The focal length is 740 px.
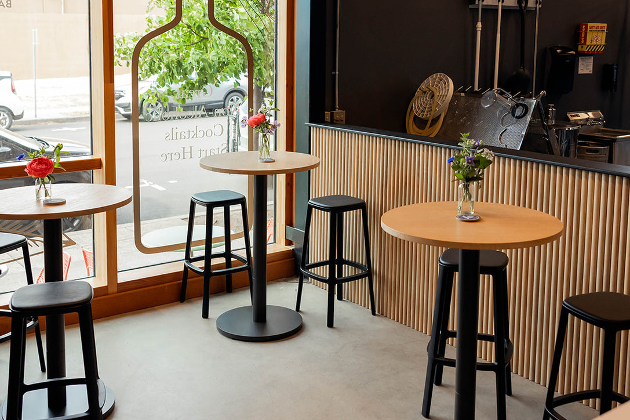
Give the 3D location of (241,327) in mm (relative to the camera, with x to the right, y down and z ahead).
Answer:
(-406, 646, 4085)

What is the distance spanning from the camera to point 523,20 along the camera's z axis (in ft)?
19.3

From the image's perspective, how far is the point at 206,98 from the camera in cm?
470

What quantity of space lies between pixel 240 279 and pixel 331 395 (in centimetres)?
161

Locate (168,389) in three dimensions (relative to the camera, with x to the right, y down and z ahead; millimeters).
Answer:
(-676, 829, 3441)

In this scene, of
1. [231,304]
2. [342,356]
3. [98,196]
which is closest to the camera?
[98,196]

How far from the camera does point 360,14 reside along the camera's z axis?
16.0ft

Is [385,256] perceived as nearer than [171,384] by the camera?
No

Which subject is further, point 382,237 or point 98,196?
point 382,237

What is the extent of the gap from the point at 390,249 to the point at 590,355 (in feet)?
4.42

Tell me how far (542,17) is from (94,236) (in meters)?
3.99

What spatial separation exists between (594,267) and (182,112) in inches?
104

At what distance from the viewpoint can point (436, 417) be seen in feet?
10.5

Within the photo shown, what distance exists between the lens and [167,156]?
15.0 ft

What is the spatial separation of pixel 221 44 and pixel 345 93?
2.88 ft

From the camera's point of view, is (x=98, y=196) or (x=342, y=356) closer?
(x=98, y=196)

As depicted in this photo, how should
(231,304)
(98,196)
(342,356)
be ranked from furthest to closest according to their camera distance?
(231,304), (342,356), (98,196)

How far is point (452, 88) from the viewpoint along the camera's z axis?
16.3 feet

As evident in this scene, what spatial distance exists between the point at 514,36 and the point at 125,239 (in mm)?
3460

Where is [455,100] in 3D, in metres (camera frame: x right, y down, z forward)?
(0.98, -0.77, 5.14)

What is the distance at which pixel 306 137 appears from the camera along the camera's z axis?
15.9 ft

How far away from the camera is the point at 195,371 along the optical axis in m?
3.62

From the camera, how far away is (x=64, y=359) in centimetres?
323
